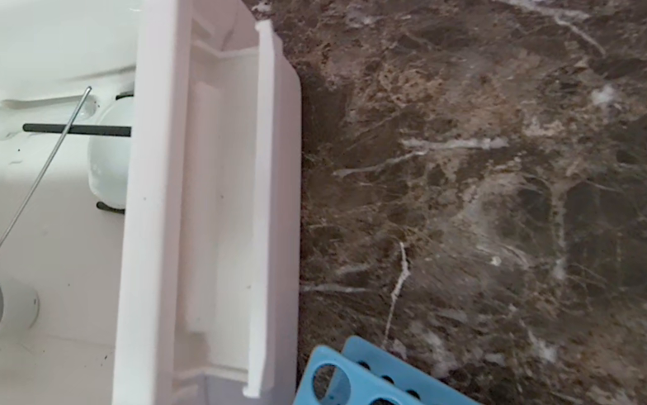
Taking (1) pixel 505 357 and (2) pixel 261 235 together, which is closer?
(2) pixel 261 235

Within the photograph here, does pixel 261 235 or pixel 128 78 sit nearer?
pixel 261 235

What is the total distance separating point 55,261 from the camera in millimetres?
362

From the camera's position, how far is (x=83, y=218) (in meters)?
0.357

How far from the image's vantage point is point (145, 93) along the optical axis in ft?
0.477

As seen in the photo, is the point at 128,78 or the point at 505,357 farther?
the point at 128,78

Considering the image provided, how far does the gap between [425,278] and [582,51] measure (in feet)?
0.389

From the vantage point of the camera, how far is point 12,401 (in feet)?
1.102

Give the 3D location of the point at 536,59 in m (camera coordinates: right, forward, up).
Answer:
(0.094, 0.285, 0.064)

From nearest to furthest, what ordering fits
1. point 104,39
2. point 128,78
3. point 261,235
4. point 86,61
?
point 261,235 < point 104,39 < point 86,61 < point 128,78

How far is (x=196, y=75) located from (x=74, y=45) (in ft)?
0.578

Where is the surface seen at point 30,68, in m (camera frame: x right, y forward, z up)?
(-0.194, 0.330, 0.083)

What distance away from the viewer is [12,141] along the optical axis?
38.7 centimetres

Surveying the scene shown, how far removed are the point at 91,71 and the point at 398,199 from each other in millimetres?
207

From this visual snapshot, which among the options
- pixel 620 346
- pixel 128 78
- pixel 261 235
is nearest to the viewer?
pixel 261 235

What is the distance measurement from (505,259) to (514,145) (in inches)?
1.93

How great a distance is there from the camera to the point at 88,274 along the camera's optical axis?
35.2 centimetres

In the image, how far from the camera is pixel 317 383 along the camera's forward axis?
0.971 ft

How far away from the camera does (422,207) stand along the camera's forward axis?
0.294 meters

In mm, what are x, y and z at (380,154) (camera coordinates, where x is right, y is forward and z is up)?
(26, 303, 24)

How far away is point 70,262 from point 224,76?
0.247m

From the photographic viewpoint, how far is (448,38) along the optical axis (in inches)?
11.74

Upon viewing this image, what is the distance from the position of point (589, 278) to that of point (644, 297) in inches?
0.73
